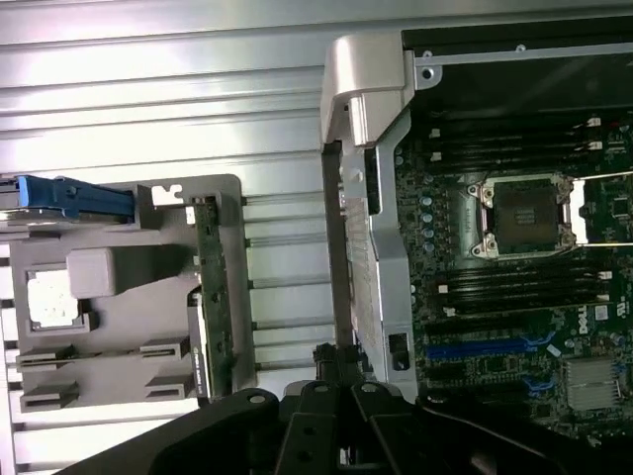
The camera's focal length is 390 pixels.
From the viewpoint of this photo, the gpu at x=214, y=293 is 0.31 metres away.
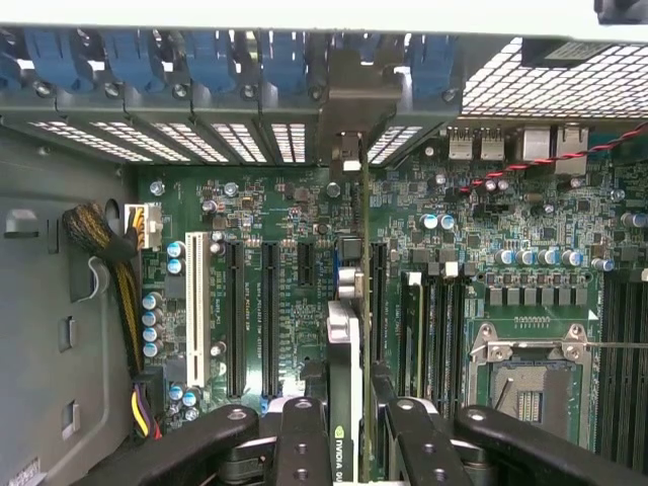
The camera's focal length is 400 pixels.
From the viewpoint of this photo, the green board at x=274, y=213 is 0.23 metres away.
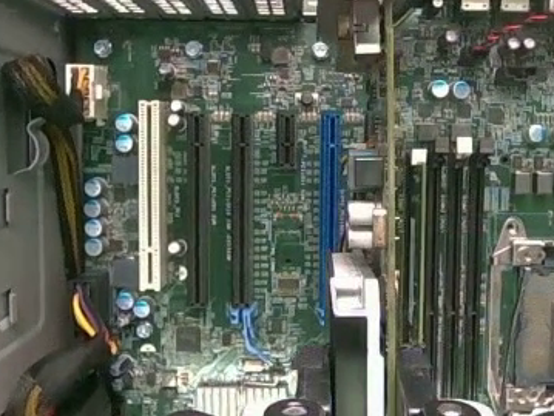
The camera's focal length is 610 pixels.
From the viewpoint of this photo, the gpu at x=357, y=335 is 0.13 metres away.
